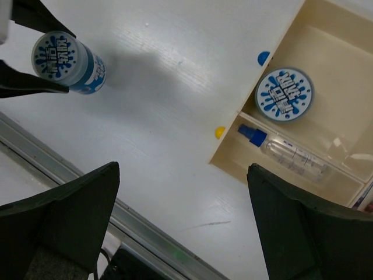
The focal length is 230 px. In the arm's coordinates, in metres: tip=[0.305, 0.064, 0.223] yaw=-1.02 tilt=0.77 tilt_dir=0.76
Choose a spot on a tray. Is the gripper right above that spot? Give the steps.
Tray: at (332, 41)
Going straight down, the gripper lands at: (216, 134)
Gap right in the image ~ 0.154 m
Gap up in the image ~ 0.128 m
Image right, in the arm's axes = (cos(yaw), sin(yaw)) = (cos(-1.02), sin(-1.02)) = (0.523, -0.852)
Image up, in the arm's axes = (-sin(yaw), cos(yaw)) = (0.852, 0.523)
Move = gap right * image right + gap up * image up = 0.154 * (0.523, -0.852) + 0.128 * (0.852, 0.523) = (0.190, -0.064) m
Goal = tip + move = (0.305, 0.064) + (0.190, -0.064) = (0.495, 0.000) m
Length of the move = sqrt(0.190**2 + (-0.064)**2) = 0.200 m
Lined up (within 0.02 m)? 0.200 >= 0.02, so no
